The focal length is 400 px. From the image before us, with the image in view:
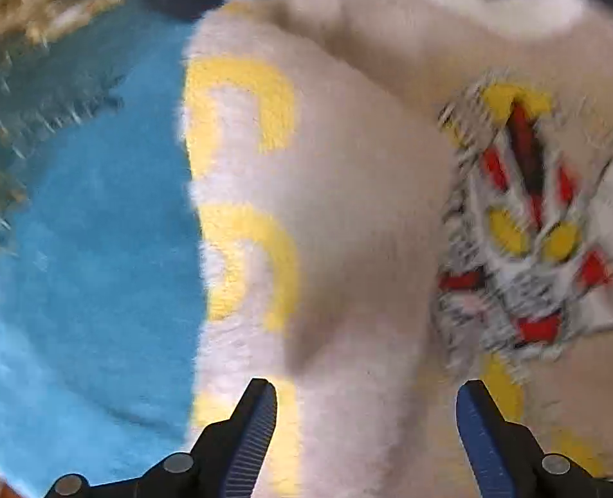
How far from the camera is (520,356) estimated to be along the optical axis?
160mm

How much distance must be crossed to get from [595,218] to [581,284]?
0.047 meters

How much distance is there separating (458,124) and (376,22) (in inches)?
3.56

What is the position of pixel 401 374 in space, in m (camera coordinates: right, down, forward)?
(0.038, 0.052, 0.152)

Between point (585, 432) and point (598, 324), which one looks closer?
point (585, 432)

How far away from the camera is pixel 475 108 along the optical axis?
213 millimetres

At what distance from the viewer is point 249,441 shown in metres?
0.088

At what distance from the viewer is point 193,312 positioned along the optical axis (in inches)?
7.61

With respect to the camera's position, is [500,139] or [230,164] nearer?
[230,164]

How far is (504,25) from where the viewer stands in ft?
0.739

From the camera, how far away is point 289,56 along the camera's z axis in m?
0.152

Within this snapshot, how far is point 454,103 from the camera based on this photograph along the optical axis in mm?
215

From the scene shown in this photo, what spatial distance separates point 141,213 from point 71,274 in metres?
0.056

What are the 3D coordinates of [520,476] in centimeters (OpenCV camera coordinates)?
(4.2, 4.6, 6.1)

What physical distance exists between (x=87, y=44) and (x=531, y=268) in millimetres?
399

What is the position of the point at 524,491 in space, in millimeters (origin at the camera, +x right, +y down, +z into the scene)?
(42, 48, 57)

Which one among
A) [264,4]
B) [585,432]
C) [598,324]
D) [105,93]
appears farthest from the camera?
[105,93]

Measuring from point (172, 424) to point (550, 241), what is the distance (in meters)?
0.219

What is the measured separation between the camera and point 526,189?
19.4 centimetres

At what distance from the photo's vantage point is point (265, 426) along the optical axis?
0.335ft

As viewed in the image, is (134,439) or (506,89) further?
(506,89)

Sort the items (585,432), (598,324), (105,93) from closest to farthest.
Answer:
(585,432), (598,324), (105,93)

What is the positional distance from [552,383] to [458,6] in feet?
0.852
